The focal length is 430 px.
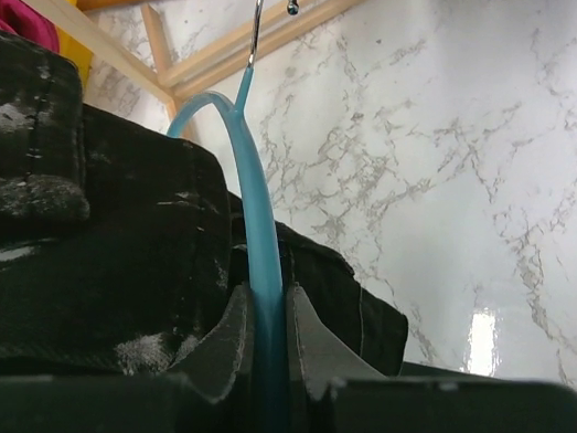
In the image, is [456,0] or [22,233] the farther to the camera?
[456,0]

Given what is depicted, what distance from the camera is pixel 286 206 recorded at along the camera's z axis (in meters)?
0.448

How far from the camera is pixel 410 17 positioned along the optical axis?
0.443 metres

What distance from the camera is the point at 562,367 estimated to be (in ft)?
1.109

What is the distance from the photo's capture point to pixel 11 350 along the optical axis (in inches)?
4.23

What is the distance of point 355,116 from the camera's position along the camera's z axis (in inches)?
17.39

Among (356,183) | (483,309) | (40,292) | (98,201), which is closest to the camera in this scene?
(40,292)

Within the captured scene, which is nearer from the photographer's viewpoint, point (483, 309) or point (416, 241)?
point (483, 309)

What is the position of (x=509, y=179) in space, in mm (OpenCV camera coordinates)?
(193, -32, 380)

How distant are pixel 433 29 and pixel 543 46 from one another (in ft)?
0.326

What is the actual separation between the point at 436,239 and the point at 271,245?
288mm

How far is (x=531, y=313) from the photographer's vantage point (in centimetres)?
35.3

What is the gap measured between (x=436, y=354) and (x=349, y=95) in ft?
0.865

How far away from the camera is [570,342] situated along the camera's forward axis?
0.339 metres

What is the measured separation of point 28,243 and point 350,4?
437 millimetres

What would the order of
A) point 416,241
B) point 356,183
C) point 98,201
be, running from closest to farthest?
1. point 98,201
2. point 416,241
3. point 356,183

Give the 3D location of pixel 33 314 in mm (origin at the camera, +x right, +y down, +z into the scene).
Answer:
(-69, 26, 113)

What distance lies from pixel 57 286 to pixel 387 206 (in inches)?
13.18

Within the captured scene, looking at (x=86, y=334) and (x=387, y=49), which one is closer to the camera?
(x=86, y=334)

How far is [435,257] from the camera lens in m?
0.387

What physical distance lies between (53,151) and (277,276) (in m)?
0.076

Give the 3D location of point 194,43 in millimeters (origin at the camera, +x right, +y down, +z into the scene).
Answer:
(-115, -212, 535)

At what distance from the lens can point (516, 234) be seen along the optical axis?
36.9cm
